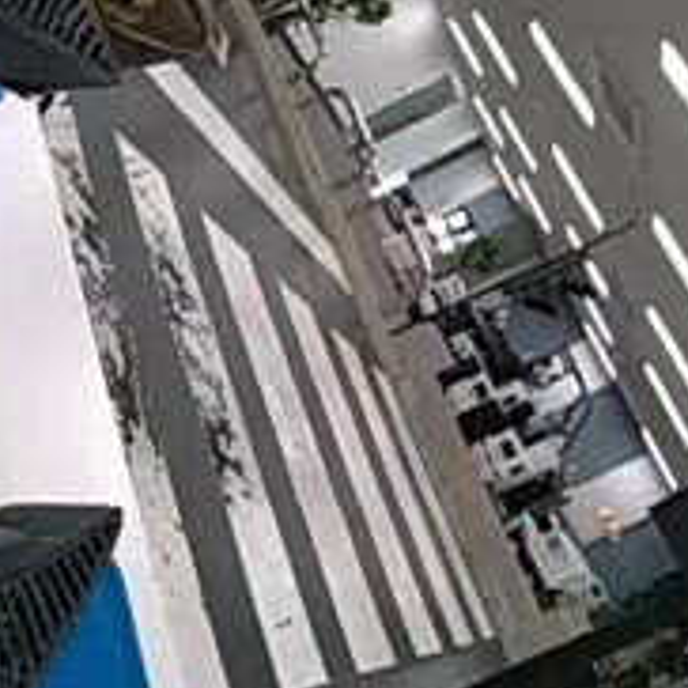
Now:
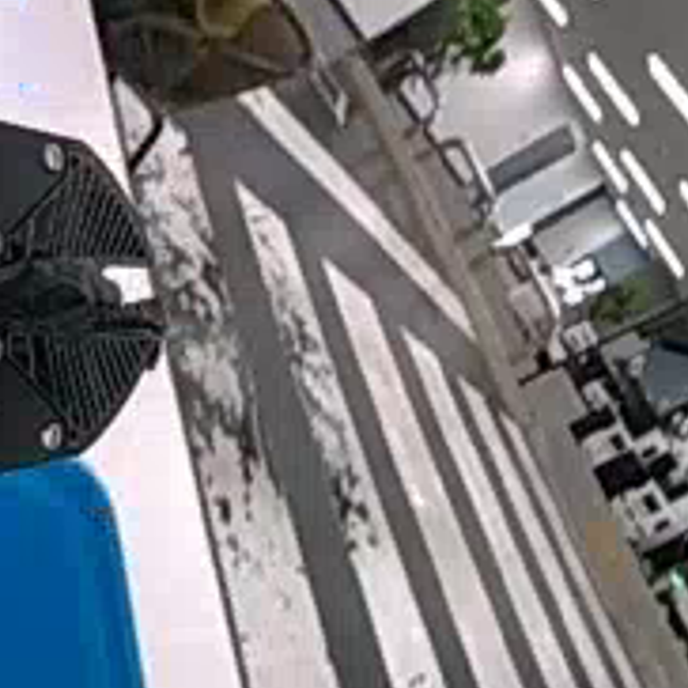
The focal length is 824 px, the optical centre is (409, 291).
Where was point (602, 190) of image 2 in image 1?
[480, 142]
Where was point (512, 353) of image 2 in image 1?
[384, 304]
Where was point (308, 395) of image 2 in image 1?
[187, 353]
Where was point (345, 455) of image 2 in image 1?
[223, 414]
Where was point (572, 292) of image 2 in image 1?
[444, 242]
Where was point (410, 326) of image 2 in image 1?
[284, 277]
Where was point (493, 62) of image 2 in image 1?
[379, 12]
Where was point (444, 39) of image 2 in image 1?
out of view
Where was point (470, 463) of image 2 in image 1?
[340, 414]
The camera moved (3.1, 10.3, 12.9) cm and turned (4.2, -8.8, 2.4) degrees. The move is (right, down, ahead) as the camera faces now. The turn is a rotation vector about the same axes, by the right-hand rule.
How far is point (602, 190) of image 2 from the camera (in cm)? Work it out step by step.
Match in image 1: (480, 142)
Lens distortion: small
Corrected for the turn = (480, 142) rotated by (-4.2, 8.8, -2.4) degrees = (604, 195)
Parallax in y = 195 - 190 = 5 px, too small to triangulate
Estimated depth: about 820.3 cm
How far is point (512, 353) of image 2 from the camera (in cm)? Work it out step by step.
Match in image 1: (384, 304)
Lens distortion: small
Corrected for the turn = (384, 304) rotated by (-4.2, 8.8, -2.4) degrees = (513, 363)
Parallax in y = 363 - 353 = 10 px
Pixels from centre = 363 - 291 = 72 px
Depth = (focal length * move down - pixels from centre * move ahead) / parallax = (824 * 10.3 - 72 * 12.9) / 10 = (8487.2 - 928.8) / 10 = 7558.4 / 10 = 755.8 cm
